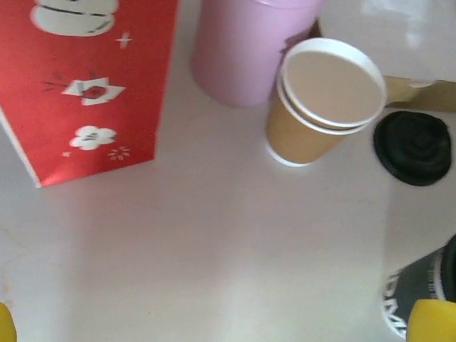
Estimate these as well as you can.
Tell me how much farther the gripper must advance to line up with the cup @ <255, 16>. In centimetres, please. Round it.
Around 27 centimetres forward.
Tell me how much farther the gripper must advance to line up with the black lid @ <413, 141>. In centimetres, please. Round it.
Around 32 centimetres forward.
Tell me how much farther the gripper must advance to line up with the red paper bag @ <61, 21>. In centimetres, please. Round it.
Around 14 centimetres forward.
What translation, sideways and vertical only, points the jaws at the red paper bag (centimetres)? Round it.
You'd go 7 centimetres to the left and 6 centimetres up.
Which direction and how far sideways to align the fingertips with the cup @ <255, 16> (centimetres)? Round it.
Roughly 4 centimetres to the right for the cup @ <255, 16>.
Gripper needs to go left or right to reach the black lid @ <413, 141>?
right
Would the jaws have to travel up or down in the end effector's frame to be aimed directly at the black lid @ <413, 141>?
In the gripper's frame, the vertical direction toward the black lid @ <413, 141> is down.
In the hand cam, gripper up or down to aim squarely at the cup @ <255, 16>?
Shift up, then it points at the cup @ <255, 16>.
